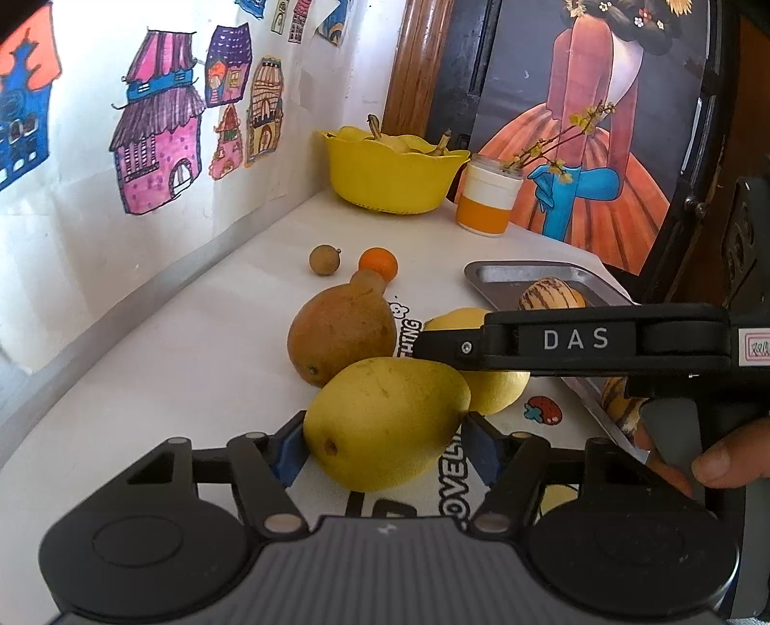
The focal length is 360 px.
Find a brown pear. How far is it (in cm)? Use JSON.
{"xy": [342, 332], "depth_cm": 16.6}
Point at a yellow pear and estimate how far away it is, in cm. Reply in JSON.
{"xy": [385, 423], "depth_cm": 11.4}
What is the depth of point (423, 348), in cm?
16.1
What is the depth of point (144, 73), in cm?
11.5
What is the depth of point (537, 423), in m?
0.200
